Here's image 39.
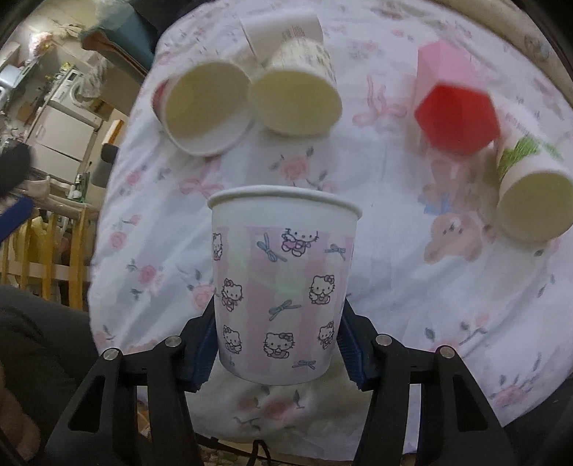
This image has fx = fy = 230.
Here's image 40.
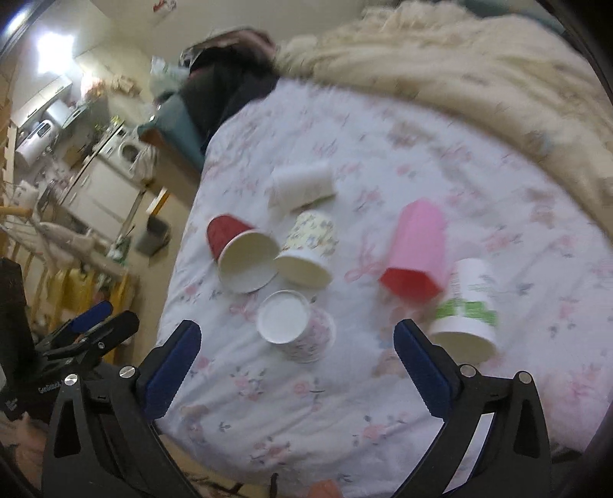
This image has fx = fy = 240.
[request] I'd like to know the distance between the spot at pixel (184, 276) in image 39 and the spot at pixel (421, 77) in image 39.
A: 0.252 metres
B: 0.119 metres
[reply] A
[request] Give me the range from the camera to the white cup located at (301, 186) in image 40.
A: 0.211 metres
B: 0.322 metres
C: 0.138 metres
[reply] B
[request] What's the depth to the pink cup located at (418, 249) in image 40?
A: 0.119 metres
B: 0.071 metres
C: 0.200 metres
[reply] C
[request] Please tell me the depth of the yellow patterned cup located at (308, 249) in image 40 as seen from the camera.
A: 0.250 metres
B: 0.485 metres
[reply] A
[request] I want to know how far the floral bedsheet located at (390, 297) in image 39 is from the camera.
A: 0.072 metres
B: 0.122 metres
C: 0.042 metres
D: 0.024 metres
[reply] B
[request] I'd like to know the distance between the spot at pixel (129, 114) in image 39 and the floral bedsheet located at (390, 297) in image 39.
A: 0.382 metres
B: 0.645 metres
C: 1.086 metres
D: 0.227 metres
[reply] C
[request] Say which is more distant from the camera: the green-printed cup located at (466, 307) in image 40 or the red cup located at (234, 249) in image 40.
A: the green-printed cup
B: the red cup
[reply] B
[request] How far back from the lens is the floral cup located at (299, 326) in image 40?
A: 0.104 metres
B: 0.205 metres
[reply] B
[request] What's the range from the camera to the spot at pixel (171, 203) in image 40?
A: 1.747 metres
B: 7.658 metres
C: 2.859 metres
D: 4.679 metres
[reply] A
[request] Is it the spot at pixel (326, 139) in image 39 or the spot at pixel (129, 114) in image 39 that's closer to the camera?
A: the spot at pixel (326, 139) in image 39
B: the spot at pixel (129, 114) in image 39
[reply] A
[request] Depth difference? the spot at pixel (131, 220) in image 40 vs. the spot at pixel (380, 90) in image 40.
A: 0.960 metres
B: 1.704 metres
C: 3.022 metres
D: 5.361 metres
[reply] B
